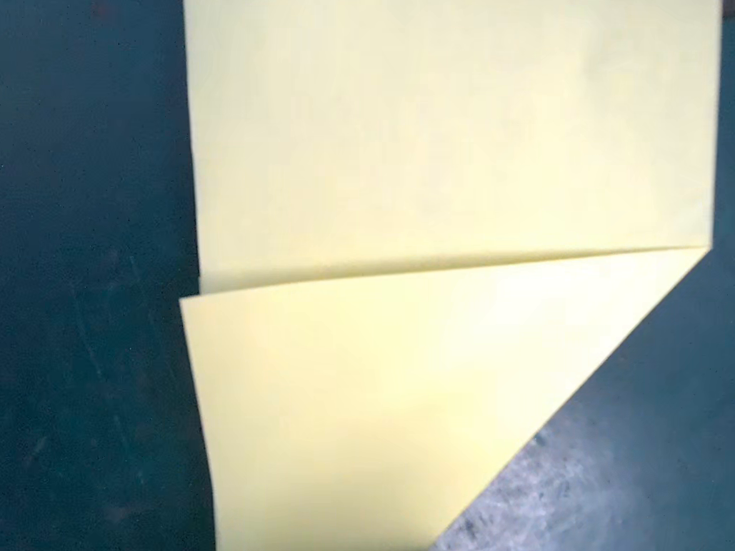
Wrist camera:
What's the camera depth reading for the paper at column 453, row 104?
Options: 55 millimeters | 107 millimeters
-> 107 millimeters
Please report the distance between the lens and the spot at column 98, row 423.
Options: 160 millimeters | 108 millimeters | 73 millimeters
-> 108 millimeters
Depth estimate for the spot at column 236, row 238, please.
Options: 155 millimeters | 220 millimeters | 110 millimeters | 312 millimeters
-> 110 millimeters
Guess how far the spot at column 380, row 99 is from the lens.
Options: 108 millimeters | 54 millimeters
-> 108 millimeters
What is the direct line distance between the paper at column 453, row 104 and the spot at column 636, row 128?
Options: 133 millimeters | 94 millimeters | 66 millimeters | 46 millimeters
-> 46 millimeters
